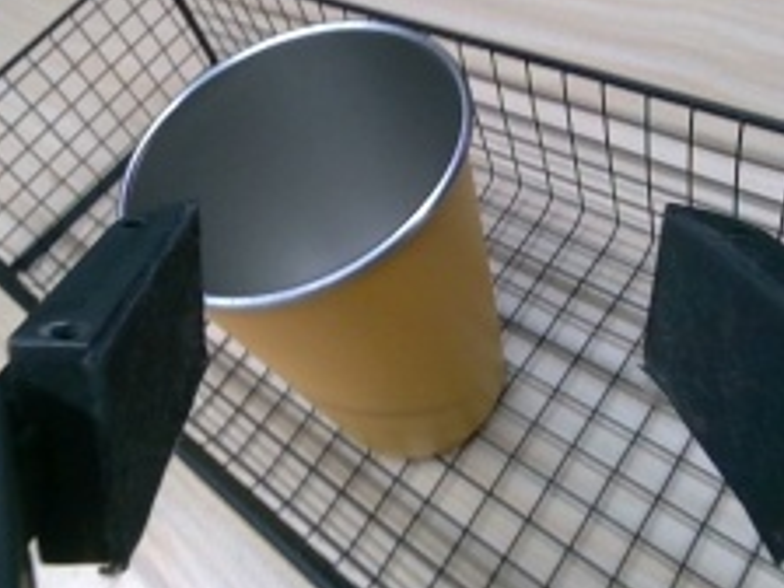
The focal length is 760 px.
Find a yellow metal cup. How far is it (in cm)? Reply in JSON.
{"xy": [309, 141], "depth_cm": 21.6}
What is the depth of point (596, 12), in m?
0.341
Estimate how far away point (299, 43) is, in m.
0.200
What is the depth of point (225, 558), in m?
0.237
